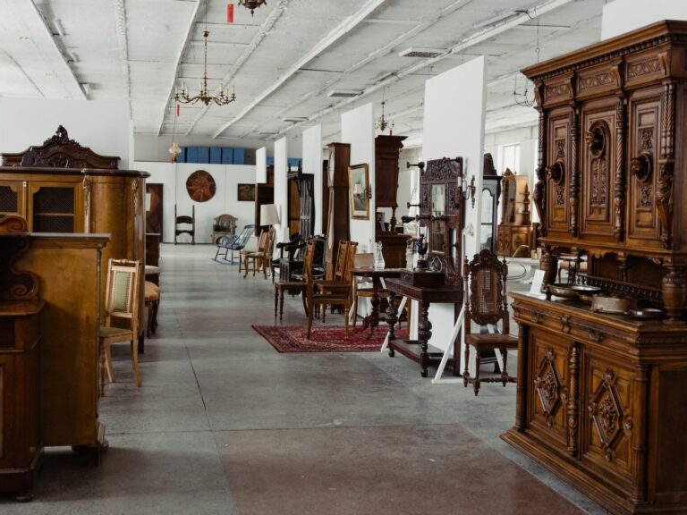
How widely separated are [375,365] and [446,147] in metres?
2.23

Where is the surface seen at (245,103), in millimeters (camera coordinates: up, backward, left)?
(3692, -19933, 2345)

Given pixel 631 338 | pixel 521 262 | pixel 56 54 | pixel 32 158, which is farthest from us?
pixel 521 262

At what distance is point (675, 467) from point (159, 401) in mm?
3851

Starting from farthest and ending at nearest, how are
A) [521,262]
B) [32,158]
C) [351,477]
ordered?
[521,262] > [32,158] > [351,477]

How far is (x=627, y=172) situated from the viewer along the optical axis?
448 centimetres

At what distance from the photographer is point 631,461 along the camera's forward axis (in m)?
4.12

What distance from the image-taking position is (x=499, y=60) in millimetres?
13292

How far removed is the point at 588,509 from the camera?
433 centimetres

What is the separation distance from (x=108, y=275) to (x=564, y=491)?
4430 mm

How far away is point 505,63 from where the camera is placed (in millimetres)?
13583

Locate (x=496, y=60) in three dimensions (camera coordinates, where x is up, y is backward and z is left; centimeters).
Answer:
(314, -1331, -242)

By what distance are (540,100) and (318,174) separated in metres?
8.48

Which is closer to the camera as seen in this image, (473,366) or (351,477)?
(351,477)

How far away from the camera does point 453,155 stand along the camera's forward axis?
793 cm

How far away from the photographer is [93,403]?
15.7ft

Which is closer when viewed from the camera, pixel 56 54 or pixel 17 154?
pixel 17 154

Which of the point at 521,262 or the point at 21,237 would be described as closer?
the point at 21,237

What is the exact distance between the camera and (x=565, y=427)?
4806 mm

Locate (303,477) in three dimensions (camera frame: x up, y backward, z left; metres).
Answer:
(-1.25, -4.73, 0.23)

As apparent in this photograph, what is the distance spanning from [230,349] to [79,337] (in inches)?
164

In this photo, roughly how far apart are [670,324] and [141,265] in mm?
4874

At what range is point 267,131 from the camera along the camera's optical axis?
87.6 ft
